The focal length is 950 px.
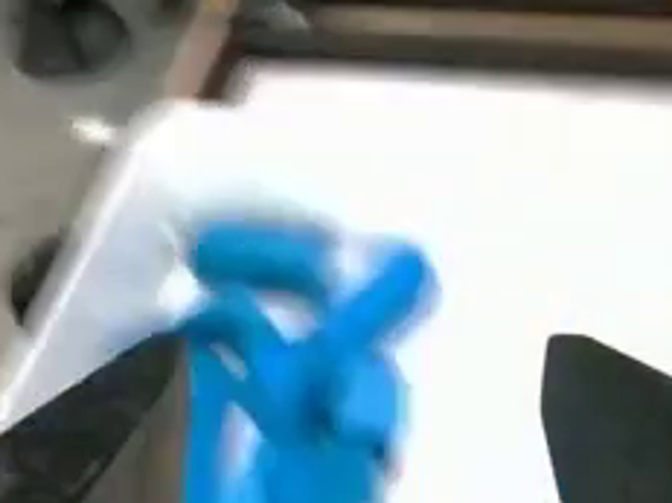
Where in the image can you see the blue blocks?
(298, 385)

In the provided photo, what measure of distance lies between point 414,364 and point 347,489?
0.087 metres

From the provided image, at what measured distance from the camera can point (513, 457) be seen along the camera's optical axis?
1.215 ft

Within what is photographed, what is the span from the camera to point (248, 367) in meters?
0.375

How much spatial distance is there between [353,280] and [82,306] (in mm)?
117

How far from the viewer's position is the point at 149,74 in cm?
188.4

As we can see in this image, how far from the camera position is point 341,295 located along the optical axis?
15.56 inches

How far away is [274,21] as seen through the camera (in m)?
0.546

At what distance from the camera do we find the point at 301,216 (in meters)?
0.430

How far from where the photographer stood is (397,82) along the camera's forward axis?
52.1 centimetres

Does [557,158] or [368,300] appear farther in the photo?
[557,158]

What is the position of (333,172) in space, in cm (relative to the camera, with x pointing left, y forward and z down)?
(0.2, 41.2, -3.5)

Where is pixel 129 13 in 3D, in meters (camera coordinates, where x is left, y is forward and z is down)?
(0.456, 2.020, -0.524)

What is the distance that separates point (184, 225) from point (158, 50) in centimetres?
157.9

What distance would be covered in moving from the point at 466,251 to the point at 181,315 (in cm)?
13.7

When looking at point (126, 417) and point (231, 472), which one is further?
point (231, 472)

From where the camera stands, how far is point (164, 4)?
6.644 ft

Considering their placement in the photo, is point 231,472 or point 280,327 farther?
point 280,327
